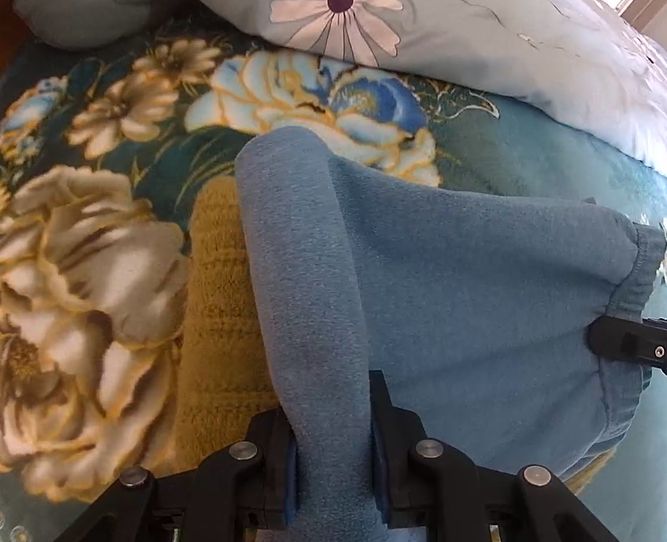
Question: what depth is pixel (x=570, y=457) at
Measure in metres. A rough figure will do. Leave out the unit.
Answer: 0.13

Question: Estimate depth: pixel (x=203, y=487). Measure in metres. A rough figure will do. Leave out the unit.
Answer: 0.06

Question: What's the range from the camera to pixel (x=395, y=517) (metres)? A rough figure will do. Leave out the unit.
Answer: 0.06

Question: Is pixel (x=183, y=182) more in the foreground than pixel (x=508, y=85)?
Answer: yes

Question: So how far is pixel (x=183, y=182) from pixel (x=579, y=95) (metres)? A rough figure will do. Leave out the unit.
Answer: 0.44

